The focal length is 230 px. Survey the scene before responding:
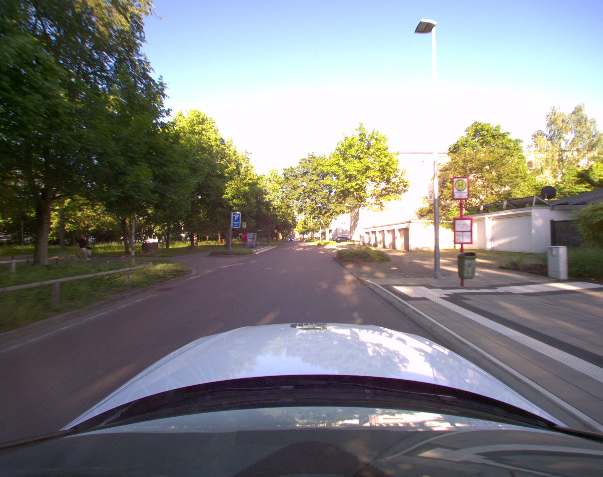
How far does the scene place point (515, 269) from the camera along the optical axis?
8113mm

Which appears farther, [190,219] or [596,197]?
[190,219]

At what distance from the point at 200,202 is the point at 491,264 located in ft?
83.1

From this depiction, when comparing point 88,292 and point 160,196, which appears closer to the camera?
point 88,292

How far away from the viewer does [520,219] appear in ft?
43.0

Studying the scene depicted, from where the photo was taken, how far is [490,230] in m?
15.0

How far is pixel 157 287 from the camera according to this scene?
25.3 ft

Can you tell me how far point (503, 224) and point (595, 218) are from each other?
20.8ft

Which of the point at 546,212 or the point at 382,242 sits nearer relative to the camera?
the point at 546,212

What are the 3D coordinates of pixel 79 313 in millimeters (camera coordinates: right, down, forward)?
(-5186, 1721, 5177)

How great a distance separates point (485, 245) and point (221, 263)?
59.5 feet

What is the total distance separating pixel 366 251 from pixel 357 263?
1.25m

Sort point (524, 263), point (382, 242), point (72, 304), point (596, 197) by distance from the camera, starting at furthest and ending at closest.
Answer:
1. point (382, 242)
2. point (596, 197)
3. point (524, 263)
4. point (72, 304)

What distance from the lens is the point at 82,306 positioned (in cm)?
544

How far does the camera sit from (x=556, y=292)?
18.0 ft

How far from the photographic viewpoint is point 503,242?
14170 mm

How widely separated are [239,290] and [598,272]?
33.6 feet

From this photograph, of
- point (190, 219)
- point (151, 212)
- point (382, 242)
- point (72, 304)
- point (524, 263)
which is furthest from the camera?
point (382, 242)

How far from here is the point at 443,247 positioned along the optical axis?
59.7ft

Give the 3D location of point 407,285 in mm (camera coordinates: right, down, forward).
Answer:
(3100, 1441, 6845)

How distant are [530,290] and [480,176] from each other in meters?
25.8

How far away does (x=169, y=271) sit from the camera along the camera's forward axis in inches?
347

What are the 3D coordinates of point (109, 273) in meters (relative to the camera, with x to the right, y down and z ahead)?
(-6.60, 1.19, 7.57)
